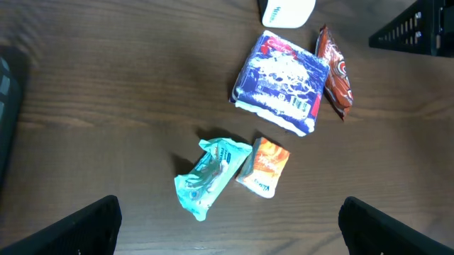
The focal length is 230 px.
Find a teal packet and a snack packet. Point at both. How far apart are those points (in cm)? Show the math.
Teal packet: at (201, 185), depth ≈ 29.5 cm
Snack packet: at (259, 176), depth ≈ 31.8 cm
Difference in the image plane ≈ 7.8 cm
Depth difference = 31.8 - 29.5 = 2.3 cm
Total distance = √(difference in the image plane² + depth difference²) = √(7.8² + 2.3²) = 8.1 cm
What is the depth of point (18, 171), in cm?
28.7
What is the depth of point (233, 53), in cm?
39.9
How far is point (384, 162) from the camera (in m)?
0.406
